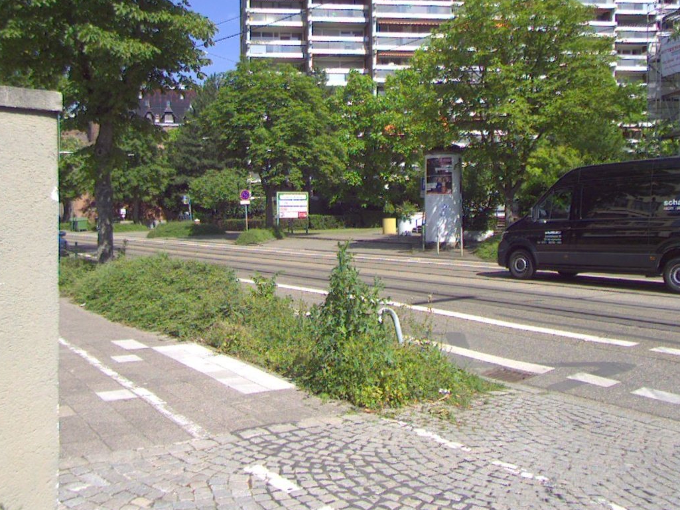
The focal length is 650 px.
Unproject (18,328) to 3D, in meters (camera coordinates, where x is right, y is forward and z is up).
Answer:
(-4.25, 8.34, -0.94)

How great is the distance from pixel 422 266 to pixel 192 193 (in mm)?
41998

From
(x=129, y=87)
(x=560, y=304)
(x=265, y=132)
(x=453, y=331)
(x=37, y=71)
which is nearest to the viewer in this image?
(x=453, y=331)

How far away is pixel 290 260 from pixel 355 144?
2841 cm

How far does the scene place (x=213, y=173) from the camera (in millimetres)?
57265

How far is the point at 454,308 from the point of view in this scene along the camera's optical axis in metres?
10.9

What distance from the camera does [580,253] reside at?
14608 millimetres

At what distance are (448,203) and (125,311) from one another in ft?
65.6

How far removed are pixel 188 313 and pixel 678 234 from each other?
9466mm

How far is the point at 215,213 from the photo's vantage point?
60.3 meters

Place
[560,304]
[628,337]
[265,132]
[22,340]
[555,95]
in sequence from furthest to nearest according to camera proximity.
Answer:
[265,132] > [555,95] > [560,304] > [628,337] > [22,340]

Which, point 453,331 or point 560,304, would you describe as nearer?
point 453,331

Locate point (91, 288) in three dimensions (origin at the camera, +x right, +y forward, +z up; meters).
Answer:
(-4.43, 11.31, -0.56)

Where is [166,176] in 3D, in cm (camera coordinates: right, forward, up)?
(-1798, 6614, 788)

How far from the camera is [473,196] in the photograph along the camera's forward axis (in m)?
33.0

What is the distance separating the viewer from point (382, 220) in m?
43.2

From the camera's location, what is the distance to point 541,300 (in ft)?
37.6

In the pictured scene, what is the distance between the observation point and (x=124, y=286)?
10.3 metres

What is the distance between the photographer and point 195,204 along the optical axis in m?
64.4

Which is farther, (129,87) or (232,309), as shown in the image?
(129,87)

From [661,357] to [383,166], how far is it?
41.4m

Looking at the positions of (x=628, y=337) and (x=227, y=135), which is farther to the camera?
(x=227, y=135)

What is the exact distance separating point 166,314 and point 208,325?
92cm
